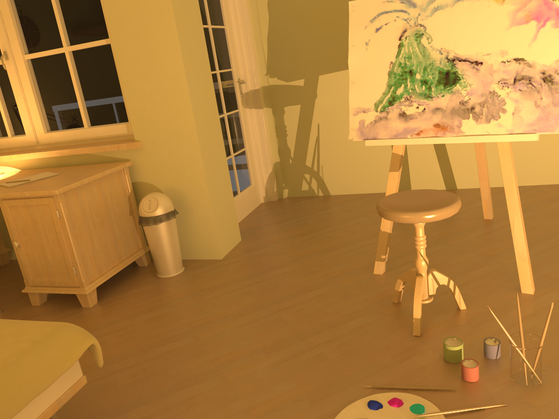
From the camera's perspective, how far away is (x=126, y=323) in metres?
2.56

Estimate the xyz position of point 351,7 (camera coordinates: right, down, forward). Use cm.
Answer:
(37, -105, 252)

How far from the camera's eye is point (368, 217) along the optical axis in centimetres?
361

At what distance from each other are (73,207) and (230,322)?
3.73ft

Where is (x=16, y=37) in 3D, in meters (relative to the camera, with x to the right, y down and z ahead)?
(-1.82, -1.19, 3.34)

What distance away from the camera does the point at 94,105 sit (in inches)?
132

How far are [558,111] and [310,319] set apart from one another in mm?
1423

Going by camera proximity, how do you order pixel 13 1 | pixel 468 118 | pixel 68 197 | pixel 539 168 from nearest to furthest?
pixel 468 118 → pixel 68 197 → pixel 13 1 → pixel 539 168

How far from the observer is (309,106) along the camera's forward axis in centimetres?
414

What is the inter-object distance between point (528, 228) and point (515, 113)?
113cm

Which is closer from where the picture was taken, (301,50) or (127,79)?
(127,79)

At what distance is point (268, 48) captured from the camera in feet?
13.4

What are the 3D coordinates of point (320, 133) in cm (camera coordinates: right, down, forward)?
(35, -65, 418)

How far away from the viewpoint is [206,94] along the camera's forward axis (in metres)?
3.12

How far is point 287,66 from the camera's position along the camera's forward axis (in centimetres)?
409

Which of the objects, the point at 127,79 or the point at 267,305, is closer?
the point at 267,305

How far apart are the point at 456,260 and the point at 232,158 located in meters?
1.95

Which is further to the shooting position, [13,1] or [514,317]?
[13,1]

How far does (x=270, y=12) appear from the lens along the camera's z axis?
399 centimetres

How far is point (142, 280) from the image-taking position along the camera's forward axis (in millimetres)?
3082

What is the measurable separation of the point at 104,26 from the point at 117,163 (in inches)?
35.1

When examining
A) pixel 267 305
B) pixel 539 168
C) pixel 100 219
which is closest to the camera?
pixel 267 305

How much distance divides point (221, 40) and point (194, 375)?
2.71 metres
